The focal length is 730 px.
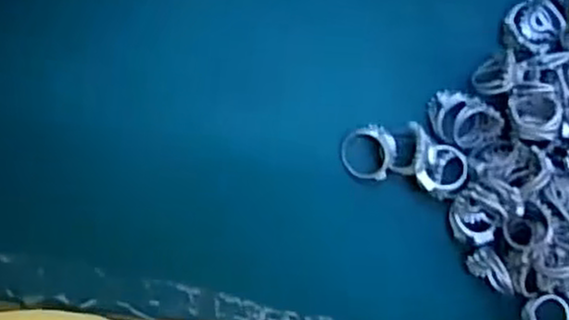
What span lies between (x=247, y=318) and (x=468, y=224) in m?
0.103

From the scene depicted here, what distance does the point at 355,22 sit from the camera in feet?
1.078

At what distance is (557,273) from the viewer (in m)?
0.311

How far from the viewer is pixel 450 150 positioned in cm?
31.3

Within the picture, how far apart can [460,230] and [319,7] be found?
0.117 m

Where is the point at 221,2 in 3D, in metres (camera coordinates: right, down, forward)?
(-0.028, -0.071, 0.328)

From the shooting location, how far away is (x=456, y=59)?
32.4cm

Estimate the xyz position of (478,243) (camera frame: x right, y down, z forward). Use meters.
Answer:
(0.083, 0.036, 0.311)

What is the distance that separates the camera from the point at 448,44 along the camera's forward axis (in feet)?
1.070

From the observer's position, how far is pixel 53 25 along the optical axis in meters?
0.310

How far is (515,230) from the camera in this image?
0.317 m

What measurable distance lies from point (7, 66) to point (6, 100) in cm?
1.4

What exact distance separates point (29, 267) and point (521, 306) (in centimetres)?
21.1

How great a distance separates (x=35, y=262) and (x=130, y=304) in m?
0.042

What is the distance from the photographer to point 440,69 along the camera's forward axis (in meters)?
0.324

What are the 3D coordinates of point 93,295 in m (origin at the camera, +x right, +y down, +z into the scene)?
(-0.078, 0.055, 0.309)

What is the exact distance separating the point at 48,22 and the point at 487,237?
0.675 ft

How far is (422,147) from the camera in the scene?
0.990 feet
